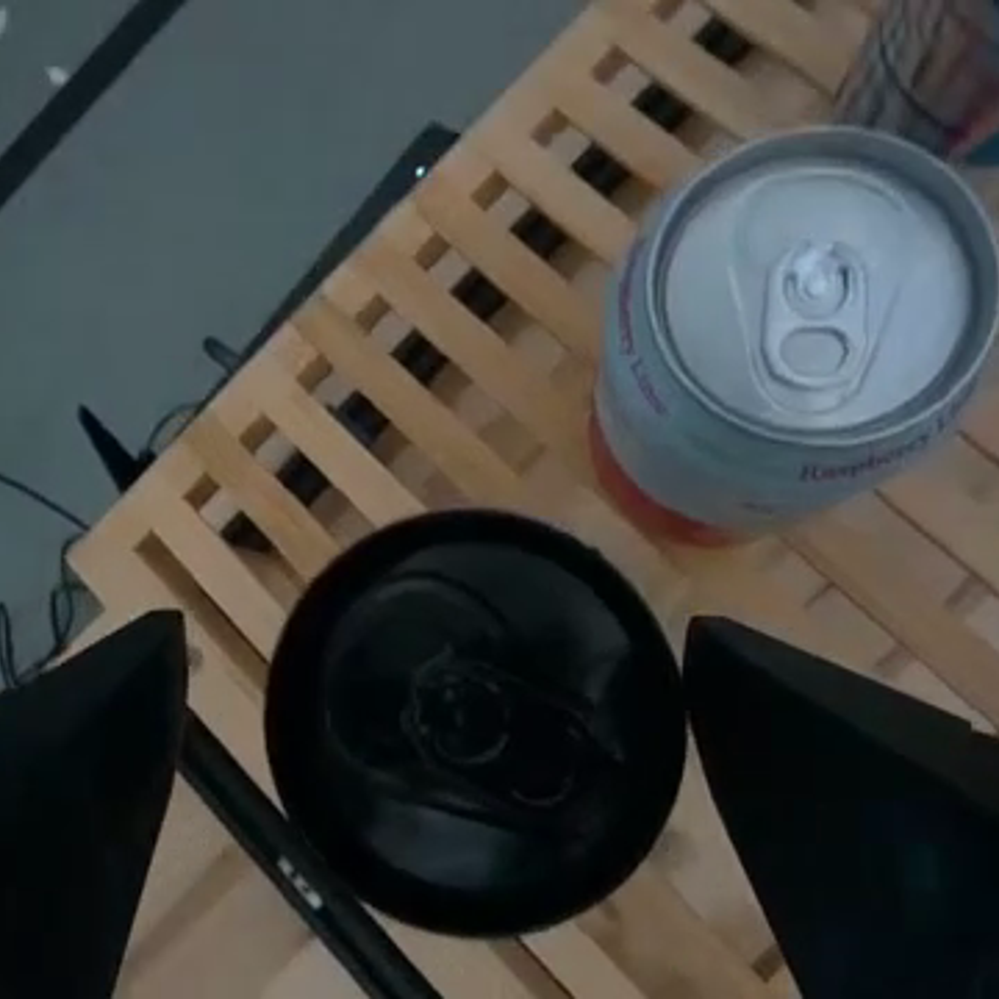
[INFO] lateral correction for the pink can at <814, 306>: right
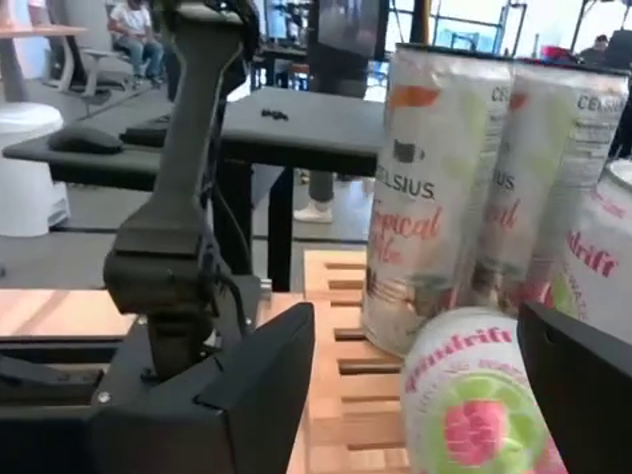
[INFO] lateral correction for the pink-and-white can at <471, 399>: right
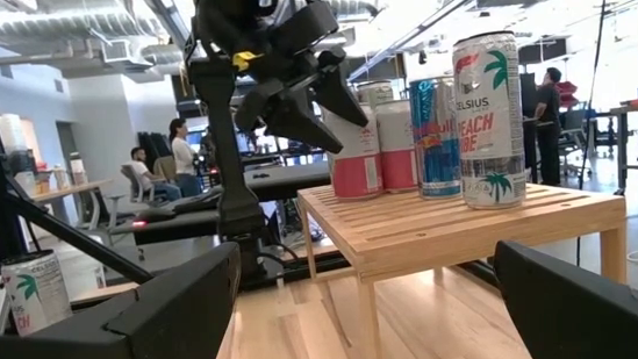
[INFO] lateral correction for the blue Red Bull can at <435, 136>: right
